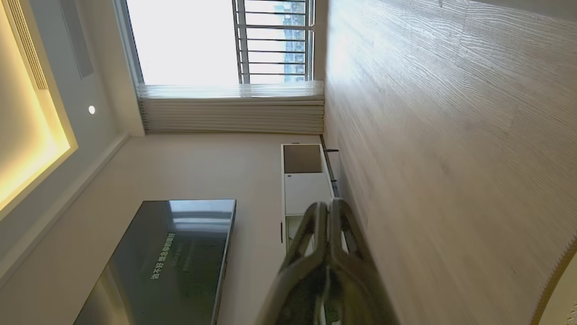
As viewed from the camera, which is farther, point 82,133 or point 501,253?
point 82,133

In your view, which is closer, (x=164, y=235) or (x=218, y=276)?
(x=218, y=276)

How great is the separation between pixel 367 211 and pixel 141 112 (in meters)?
2.777

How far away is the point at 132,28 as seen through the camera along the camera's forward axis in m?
3.558

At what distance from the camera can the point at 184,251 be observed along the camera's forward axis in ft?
7.328

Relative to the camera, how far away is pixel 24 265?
2.385m

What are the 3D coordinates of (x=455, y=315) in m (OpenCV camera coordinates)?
(0.500, 0.459, 0.987)

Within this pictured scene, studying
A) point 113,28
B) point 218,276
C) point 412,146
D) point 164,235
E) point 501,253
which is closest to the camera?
point 501,253

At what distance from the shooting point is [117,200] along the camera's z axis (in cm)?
291.4

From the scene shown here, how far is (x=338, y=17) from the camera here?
9.076 feet

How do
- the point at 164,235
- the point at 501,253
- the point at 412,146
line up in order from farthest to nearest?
the point at 164,235
the point at 412,146
the point at 501,253

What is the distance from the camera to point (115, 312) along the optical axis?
1.897 metres

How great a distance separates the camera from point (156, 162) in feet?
11.102

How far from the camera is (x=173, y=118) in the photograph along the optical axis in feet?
12.447

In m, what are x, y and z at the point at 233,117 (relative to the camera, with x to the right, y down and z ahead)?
(-0.586, -0.490, 3.788)

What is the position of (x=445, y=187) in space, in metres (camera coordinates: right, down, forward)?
(0.479, 0.078, 1.009)

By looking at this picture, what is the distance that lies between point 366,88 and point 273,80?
6.865 ft

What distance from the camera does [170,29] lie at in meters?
3.568

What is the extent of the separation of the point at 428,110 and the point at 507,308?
631 mm

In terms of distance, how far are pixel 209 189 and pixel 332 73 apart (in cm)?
151.7

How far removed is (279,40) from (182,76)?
1107mm

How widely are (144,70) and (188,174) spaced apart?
137.7cm

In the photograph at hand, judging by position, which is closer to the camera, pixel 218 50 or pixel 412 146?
pixel 412 146
